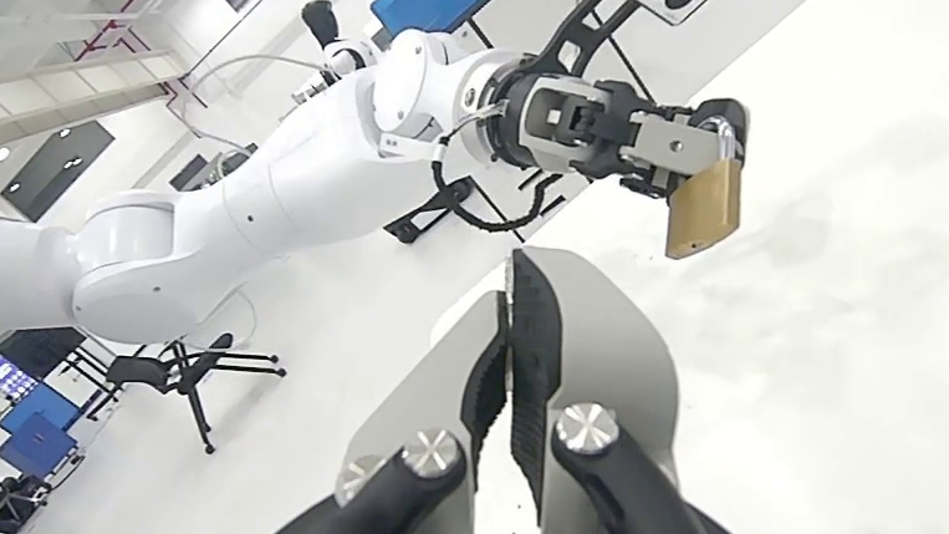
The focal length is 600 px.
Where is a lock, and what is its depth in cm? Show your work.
Position in the image: (703, 208)
Endpoints: (677, 187), (741, 191)
Size in the image = sqrt((741 - 677)^2 + (191 - 187)^2) = 64 px
Real size: about 3.3 cm
Distance from the camera = focal length * real size / size in the image = 600 * 3.3 / 64 = 30.9 cm
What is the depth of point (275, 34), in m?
5.995
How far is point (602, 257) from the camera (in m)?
0.561
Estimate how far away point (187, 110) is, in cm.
596.7
